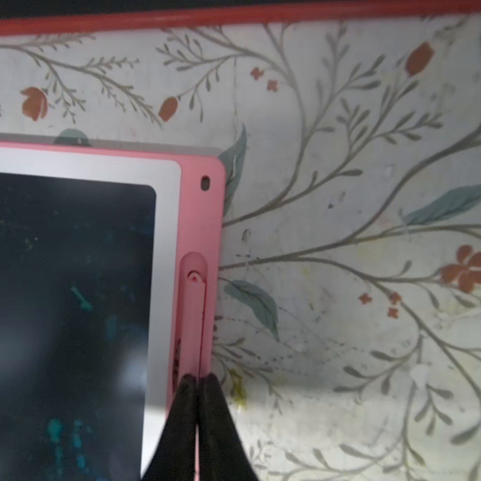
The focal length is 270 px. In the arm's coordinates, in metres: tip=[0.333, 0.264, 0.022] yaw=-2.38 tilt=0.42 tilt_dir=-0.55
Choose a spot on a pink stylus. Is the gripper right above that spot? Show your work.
Pink stylus: at (194, 316)
Where the gripper would land: (203, 389)
Gap right in the picture ≈ -0.004 m
Gap up in the picture ≈ 0.023 m
Picture right, in the arm's axes = (cos(yaw), sin(yaw)) = (cos(-2.38), sin(-2.38)) = (-0.724, -0.690)
Picture up, in the arm's axes = (-sin(yaw), cos(yaw)) = (0.690, -0.724)
Move = gap right × picture right + gap up × picture up = -0.004 × (-0.724, -0.690) + 0.023 × (0.690, -0.724) = (0.019, -0.014) m
Goal = tip + move = (0.333, 0.264) + (0.019, -0.014) = (0.352, 0.250) m
Distance to move = √(0.019² + (-0.014)²) = 0.024 m
Lined up (within 0.02 m)? 0.024 ≥ 0.02, so no
